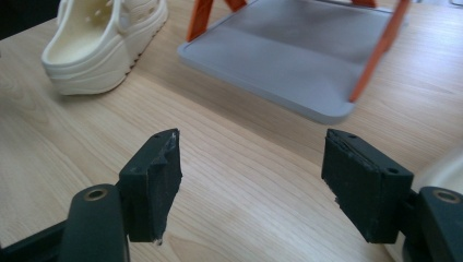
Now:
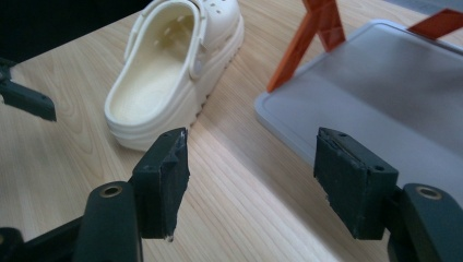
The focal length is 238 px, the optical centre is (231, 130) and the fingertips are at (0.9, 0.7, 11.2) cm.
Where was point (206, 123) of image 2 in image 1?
[140, 72]
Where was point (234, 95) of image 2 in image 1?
[162, 51]
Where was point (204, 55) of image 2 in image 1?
[128, 15]
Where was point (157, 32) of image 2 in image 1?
[86, 8]
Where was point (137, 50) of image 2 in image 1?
[68, 17]
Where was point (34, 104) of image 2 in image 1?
out of view
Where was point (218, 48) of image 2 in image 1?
[143, 17]
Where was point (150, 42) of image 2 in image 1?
[79, 16]
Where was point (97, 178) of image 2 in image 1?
[43, 124]
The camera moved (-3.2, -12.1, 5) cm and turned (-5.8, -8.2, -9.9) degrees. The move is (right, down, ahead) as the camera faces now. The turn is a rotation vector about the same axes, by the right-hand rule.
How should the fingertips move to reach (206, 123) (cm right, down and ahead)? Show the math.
In image 1: (140, 72)
Lens distortion: small
With the camera's turn undone = (140, 72) rotated by (5.8, 8.2, 9.9) degrees = (188, 37)
Parallax in y = 37 − 123 = -86 px
Pixels from centre = 37 − 130 = -93 px
Depth = (focal length × move down − pixels from centre × move ahead) / parallax = (238 × (-12.1) − (-93) × 5) / (-86) = (-2879.8 − (-465)) / (-86) = -2414.8 / (-86) = 28.1 cm
Right of the camera ≈ -2.8 cm
Down from the camera ≈ -0.8 cm
Offset = (right, down, depth) − fingertips = (-2.8, -0.8, 28.1) − (0.9, 0.7, 11.2) = (-3.7, -1.5, 16.9) cm
Between the fingers? no
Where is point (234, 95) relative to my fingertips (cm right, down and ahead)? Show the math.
In image 1: (162, 51)
Lens distortion: small
With the camera's turn undone = (162, 51) rotated by (5.8, 8.2, 9.9) degrees = (212, 18)
Parallax in y = 18 − 95 = -77 px
Pixels from centre = 18 − 130 = -112 px
Depth = (focal length × move down − pixels from centre × move ahead) / parallax = (238 × (-12.1) − (-112) × 5) / (-77) = (-2879.8 − (-560)) / (-77) = -2319.8 / (-77) = 30.1 cm
Right of the camera = (x − centre x) × depth / focal length = (234 − 231) × 30.1 / 238 = 0.4 cm
Down from the camera = (y − centre y) × depth / focal length = (95 − 130) × 30.1 / 238 = -4.4 cm
Offset = (right, down, depth) − fingertips = (0.4, -4.4, 30.1) − (0.9, 0.7, 11.2) = (-0.5, -5.1, 18.9) cm
Between the fingers? no
